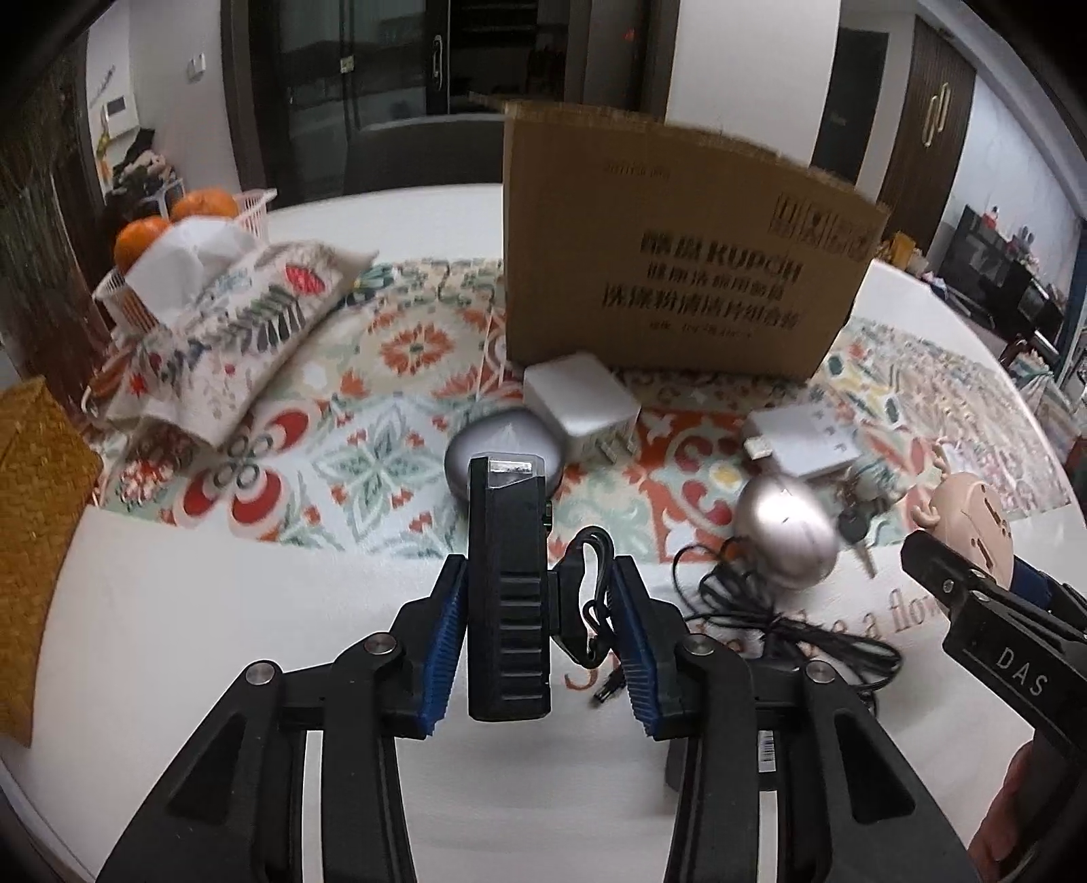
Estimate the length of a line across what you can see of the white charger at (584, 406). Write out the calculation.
Actual size ≈ 6.3 cm
Edge pixels: (551, 361), (619, 453)
Size in the image = √((619 − 551)² + (453 − 361)²) = 114 px
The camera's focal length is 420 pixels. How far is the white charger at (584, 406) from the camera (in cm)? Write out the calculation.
Depth = focal length × actual size / size in the image = 420 × 6.3 / 114 = 23.2 cm
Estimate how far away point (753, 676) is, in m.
0.069
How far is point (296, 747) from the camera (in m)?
0.056
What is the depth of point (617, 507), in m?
0.198
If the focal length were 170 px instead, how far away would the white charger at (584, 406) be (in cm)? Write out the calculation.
Depth = focal length × actual size / size in the image = 170 × 6.3 / 114 = 9.4 cm
